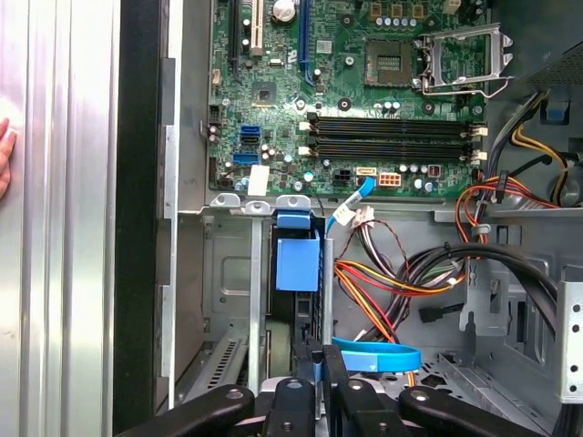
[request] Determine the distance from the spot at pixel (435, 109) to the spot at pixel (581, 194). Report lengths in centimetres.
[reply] 15.6
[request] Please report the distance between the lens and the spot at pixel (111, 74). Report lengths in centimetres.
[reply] 34.0
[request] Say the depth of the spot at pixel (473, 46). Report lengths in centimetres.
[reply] 31.6
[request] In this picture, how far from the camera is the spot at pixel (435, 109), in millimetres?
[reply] 320
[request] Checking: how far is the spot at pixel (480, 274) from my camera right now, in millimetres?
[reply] 280
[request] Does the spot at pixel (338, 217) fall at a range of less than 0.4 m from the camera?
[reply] Yes.
